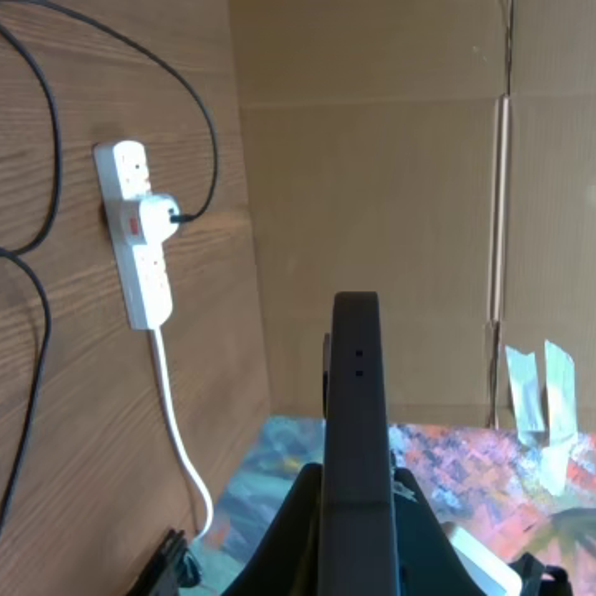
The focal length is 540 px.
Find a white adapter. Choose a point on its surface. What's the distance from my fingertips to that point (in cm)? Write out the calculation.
Where the fingertips would meet: at (358, 489), depth ≈ 9.5 cm
White adapter: at (139, 212), depth ≈ 54.9 cm
Ahead = object depth − fingertip depth = 54.9 − 9.5 = 45.4 cm
Right of the fingertips ≈ -22.8 cm
Down from the fingertips ≈ -12.2 cm
Straight-line distance = √(ahead² + right² + down²) = √(45.4² + (-22.8)² + (-12.2)²) = 52.2 cm
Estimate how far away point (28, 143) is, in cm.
46.3
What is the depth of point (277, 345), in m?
1.055
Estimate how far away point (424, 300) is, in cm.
97.9
